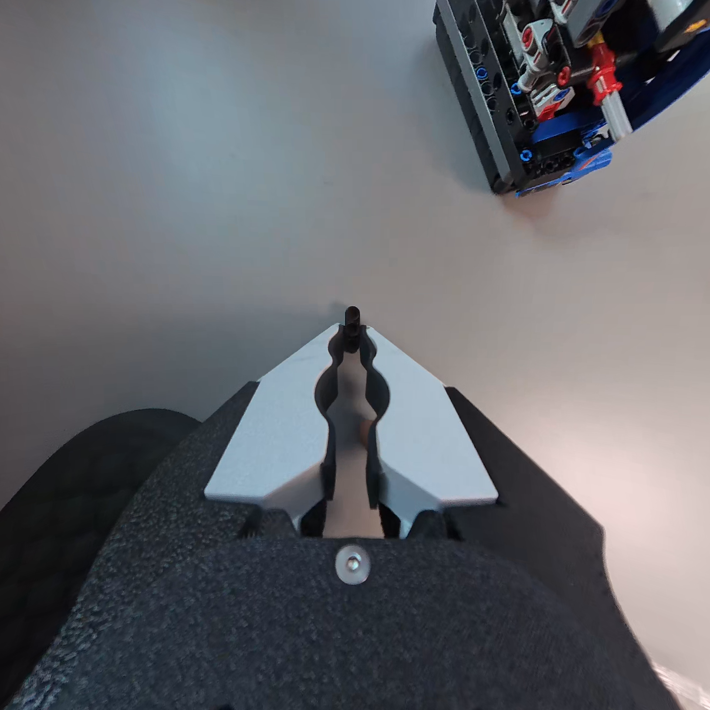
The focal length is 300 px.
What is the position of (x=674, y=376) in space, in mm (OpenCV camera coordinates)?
(172, 12, 161)

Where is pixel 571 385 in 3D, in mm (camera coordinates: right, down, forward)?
(115, 16, 159)

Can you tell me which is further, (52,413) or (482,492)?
(52,413)

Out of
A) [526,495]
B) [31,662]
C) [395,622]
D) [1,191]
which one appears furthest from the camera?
[1,191]

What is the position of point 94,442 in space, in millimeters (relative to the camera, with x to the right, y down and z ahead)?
(-115, 39, 131)

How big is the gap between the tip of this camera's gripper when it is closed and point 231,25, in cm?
17.8

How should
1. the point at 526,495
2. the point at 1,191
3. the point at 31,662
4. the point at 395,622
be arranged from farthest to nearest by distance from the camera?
the point at 1,191 → the point at 31,662 → the point at 526,495 → the point at 395,622

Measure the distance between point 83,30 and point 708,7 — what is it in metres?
0.258

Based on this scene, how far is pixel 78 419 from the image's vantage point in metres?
0.147

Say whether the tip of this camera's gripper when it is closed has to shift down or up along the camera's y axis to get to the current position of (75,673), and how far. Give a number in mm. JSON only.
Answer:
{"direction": "down", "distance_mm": 58}

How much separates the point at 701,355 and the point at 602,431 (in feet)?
0.231

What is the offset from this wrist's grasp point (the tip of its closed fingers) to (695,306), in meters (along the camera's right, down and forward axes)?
(0.187, -0.012, 0.011)

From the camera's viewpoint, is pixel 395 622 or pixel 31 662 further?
pixel 31 662

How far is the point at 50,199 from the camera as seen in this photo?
0.500 feet

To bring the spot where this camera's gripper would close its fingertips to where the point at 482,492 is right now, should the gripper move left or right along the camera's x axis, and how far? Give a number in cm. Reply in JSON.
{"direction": "right", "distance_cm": 2.8}

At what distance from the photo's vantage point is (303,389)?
9.3 centimetres

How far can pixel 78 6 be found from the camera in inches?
6.24

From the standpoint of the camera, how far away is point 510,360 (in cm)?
15.8

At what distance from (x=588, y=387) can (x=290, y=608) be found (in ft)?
0.582

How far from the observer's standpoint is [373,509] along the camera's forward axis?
149mm

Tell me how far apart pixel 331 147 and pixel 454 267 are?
0.093 metres

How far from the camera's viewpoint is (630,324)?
162mm

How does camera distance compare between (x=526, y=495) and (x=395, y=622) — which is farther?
(x=526, y=495)

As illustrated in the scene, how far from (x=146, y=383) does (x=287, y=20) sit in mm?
209

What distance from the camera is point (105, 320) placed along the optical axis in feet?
0.493

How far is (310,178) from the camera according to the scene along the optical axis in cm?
15.9

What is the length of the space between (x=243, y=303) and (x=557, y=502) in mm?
147
